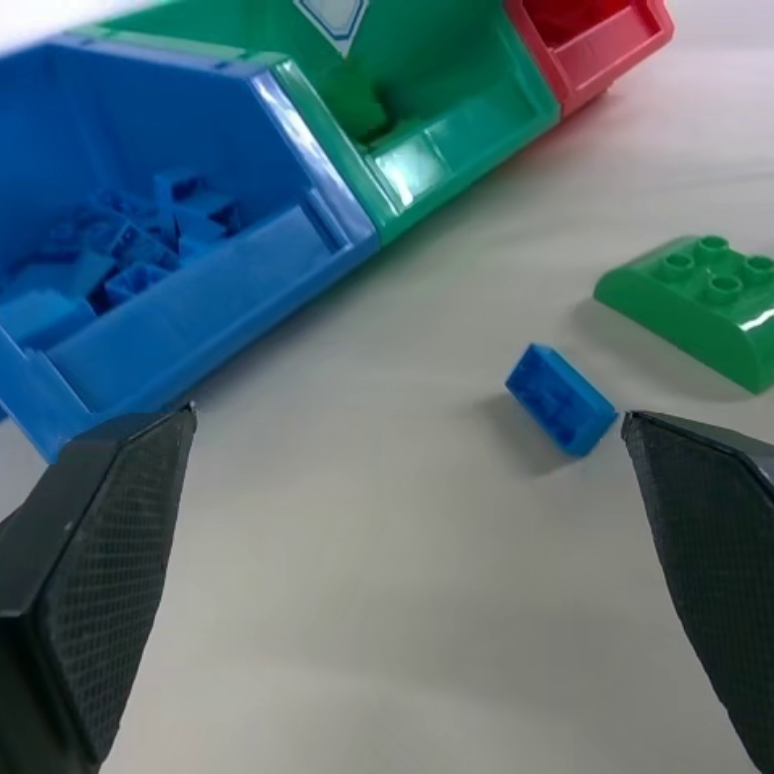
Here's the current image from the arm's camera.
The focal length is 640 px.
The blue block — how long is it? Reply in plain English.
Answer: around 31 mm
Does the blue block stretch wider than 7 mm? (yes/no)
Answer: Yes.
